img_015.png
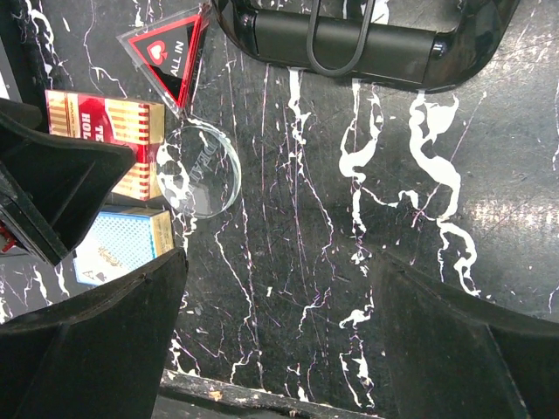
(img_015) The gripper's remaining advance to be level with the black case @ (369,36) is 0.08 metres.
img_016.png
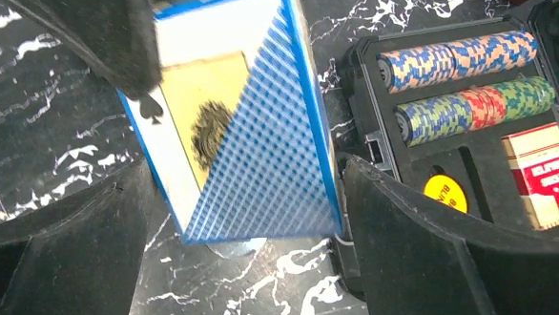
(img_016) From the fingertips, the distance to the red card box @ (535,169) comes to 0.34 metres.
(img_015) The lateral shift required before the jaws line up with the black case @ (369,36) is 0.04 metres right.
